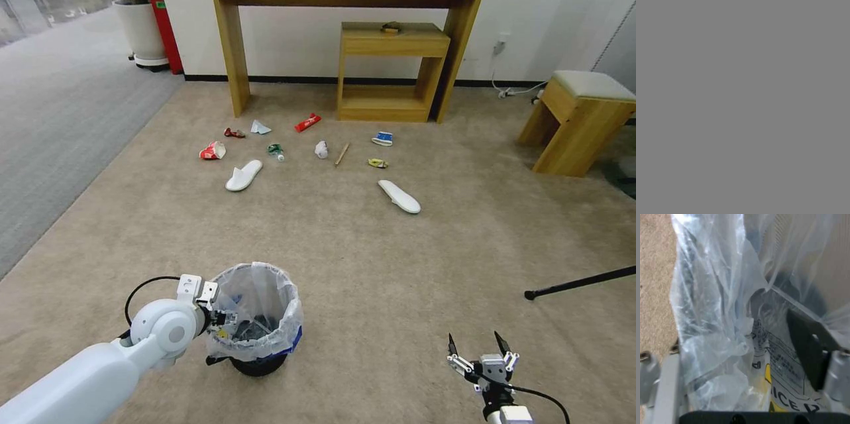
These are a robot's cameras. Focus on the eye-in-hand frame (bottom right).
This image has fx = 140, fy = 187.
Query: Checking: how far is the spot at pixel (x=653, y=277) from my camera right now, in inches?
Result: Around 13.3in
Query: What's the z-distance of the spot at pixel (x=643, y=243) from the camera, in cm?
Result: Around 34.6cm
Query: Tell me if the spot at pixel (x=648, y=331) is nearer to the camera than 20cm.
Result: No
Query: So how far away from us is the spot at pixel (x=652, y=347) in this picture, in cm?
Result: Around 32.3cm
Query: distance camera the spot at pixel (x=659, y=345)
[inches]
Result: Around 12.7in
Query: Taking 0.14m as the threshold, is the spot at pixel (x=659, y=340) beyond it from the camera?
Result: Yes
